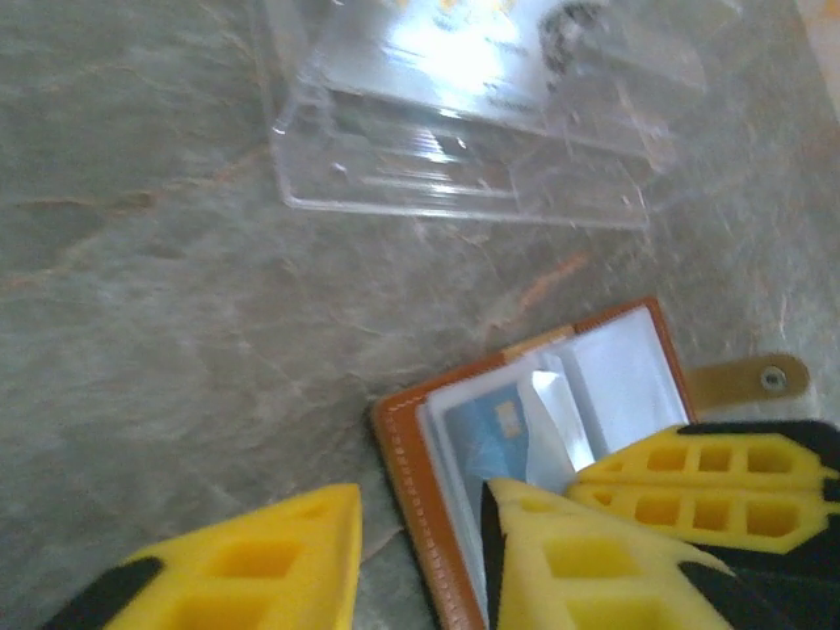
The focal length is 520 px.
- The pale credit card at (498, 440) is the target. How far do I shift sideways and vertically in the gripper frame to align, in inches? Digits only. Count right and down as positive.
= (+1.0, +1.4)
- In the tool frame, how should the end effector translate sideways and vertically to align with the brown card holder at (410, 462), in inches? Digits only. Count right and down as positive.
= (-0.1, +1.1)
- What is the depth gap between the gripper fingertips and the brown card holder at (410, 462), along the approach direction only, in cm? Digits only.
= 4.5
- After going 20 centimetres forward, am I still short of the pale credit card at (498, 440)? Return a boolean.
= False
